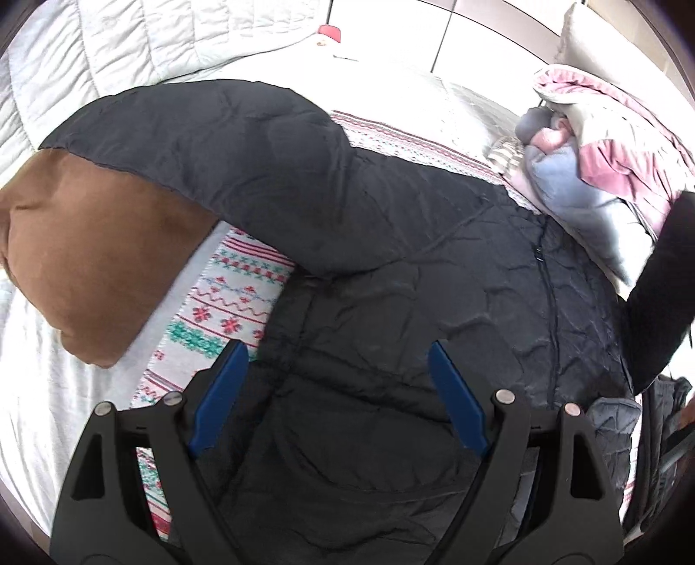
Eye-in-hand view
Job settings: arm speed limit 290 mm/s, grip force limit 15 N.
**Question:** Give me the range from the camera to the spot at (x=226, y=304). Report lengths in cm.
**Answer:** It's 22.7 centimeters away.

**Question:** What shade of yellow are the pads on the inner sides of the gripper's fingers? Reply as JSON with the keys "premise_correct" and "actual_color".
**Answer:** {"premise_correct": false, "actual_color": "blue"}

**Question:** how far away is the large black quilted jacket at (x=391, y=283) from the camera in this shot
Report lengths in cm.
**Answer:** Estimated at 23.8 centimeters.

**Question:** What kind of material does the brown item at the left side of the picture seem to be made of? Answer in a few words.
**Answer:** Soft brown fabric

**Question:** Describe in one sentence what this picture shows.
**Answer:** A black gripper with blue pads reaches over a dark quilted jacket spread out on a bed, with a brown fabric item to the left and a pile of pink, white and grey soft items at the upper right.

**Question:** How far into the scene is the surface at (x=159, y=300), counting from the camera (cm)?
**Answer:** Approximately 21.1 centimeters.

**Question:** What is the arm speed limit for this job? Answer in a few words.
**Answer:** 290 mm/s

